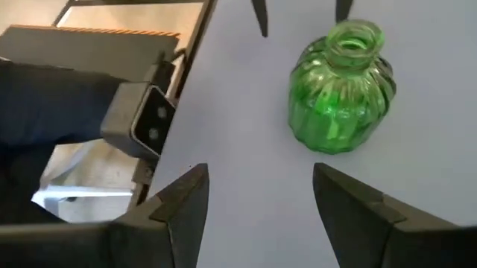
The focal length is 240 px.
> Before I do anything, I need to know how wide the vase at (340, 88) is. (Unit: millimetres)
63
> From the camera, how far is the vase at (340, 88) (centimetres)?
13.6
